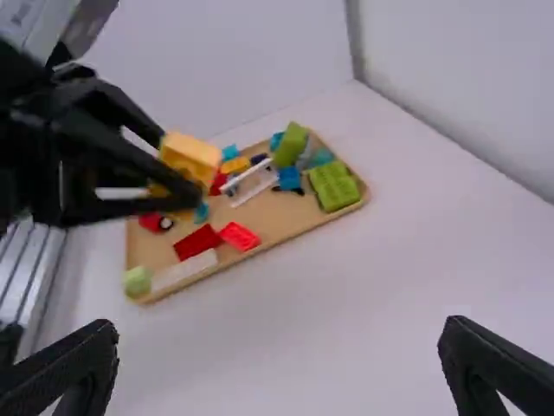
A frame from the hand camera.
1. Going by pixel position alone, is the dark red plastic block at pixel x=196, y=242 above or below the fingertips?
Above.
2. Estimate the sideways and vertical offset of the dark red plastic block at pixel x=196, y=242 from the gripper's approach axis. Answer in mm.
120mm to the left, 181mm down.
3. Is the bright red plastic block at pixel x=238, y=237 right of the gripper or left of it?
Left.
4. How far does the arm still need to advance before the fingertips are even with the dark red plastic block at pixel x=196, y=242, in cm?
Approx. 35.2cm.
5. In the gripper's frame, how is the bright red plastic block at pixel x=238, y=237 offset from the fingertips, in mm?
60mm to the left, 174mm down, 356mm forward.
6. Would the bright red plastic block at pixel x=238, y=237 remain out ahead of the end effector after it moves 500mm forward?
No.
